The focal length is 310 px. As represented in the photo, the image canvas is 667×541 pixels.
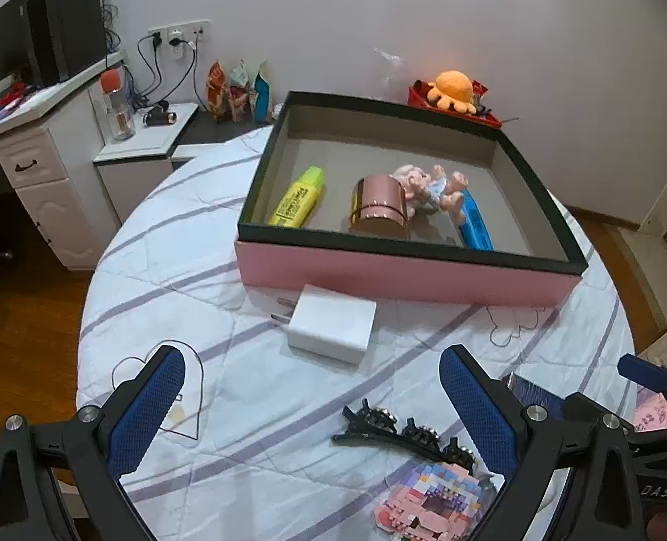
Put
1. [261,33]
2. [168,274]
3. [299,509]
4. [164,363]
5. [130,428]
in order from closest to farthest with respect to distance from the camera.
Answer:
[130,428] < [164,363] < [299,509] < [168,274] < [261,33]

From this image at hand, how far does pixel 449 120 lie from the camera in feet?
1.111

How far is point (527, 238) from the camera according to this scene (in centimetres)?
28.8

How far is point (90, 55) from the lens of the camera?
1.975 ft

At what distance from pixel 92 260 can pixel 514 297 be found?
130.2 centimetres

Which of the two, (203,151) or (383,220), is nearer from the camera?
(383,220)

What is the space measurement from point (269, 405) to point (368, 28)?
3.846 feet

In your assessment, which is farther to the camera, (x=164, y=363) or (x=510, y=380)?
(x=510, y=380)

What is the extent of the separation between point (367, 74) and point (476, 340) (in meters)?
1.111

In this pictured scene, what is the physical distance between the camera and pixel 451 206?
0.235 meters

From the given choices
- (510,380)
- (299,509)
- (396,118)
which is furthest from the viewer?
(396,118)

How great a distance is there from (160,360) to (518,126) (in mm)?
1600

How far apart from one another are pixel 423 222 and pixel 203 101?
1.139m

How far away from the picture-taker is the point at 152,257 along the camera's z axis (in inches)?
8.64

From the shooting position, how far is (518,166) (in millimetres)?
304

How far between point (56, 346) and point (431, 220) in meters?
1.269

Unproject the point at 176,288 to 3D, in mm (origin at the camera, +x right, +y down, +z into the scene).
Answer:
(-116, 14, 207)

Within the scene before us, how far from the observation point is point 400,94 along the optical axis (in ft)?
3.500

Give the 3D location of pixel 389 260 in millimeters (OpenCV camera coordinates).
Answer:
(36, -6, 196)

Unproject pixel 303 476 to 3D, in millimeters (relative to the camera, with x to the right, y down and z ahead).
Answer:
(-14, 116, 144)

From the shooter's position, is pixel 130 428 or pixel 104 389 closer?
pixel 130 428

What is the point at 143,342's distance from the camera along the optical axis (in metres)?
0.176

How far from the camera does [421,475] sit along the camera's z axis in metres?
0.134
